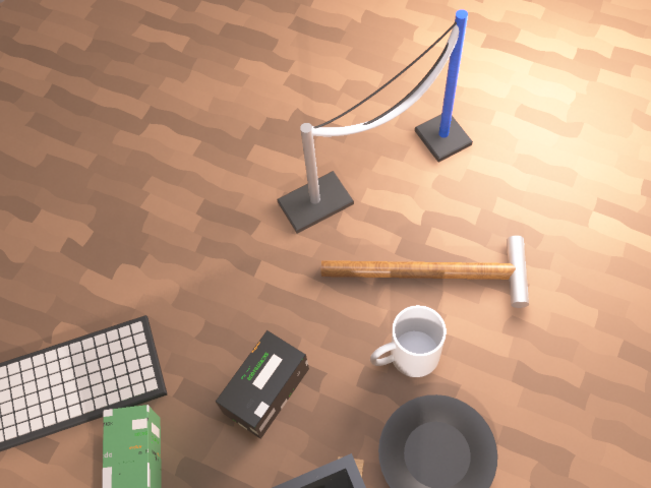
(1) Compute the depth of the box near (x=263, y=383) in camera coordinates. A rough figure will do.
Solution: 43 inches
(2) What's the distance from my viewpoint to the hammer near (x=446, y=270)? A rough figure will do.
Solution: 47 inches
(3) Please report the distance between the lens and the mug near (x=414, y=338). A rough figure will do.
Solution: 46 inches
